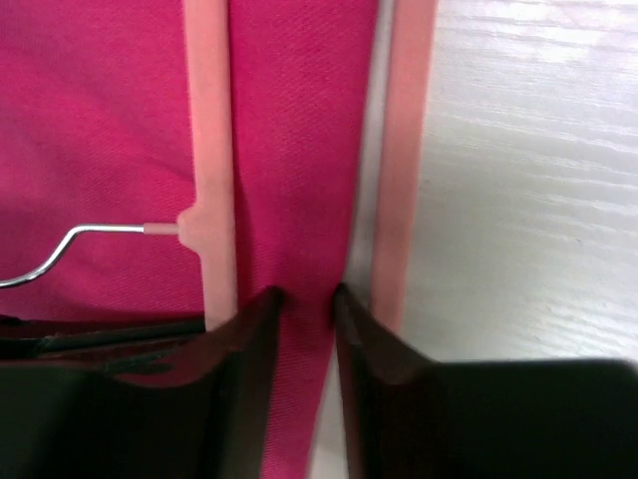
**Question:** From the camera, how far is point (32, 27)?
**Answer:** 13.9 centimetres.

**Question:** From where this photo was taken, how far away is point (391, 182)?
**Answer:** 12.5 centimetres.

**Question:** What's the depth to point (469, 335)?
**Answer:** 13.4 centimetres.

